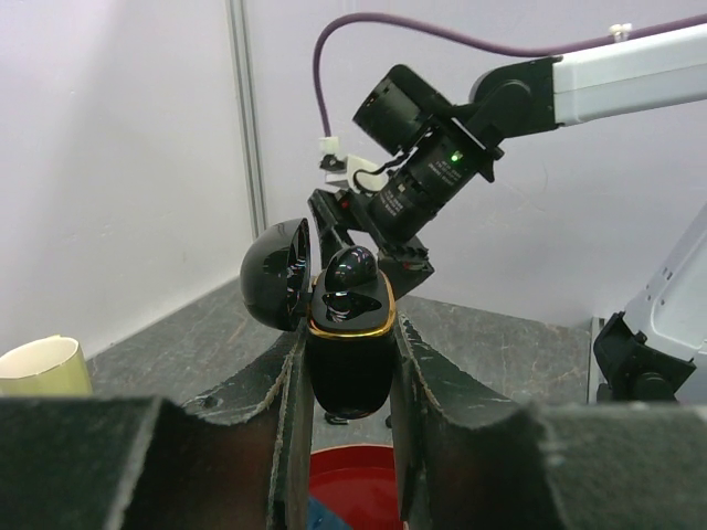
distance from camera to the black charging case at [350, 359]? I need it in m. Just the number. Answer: 0.10
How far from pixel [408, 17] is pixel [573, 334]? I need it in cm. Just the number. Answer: 60
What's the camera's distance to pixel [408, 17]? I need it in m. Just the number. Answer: 0.73
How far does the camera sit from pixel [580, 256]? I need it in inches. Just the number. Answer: 29
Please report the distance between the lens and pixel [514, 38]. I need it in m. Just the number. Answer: 0.67
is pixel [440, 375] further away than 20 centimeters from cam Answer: No
